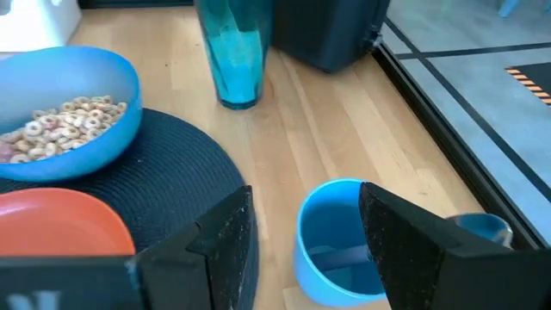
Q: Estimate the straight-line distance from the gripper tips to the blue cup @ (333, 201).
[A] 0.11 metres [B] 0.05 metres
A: A
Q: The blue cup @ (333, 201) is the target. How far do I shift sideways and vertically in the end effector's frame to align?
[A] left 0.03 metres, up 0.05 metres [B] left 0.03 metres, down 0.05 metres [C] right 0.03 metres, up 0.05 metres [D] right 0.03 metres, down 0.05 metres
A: D
